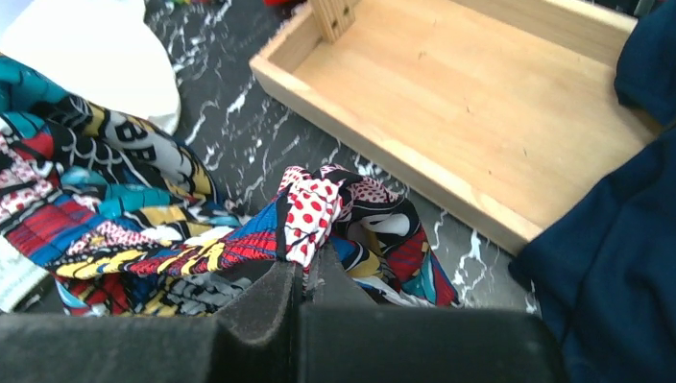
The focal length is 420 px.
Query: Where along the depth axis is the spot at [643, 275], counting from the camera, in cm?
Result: 28.0
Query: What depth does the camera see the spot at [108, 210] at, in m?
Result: 0.235
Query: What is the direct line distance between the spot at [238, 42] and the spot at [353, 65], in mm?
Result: 172
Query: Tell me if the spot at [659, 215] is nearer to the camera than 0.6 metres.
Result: yes
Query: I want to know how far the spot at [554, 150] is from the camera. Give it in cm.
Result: 40.4
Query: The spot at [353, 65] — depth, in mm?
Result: 494
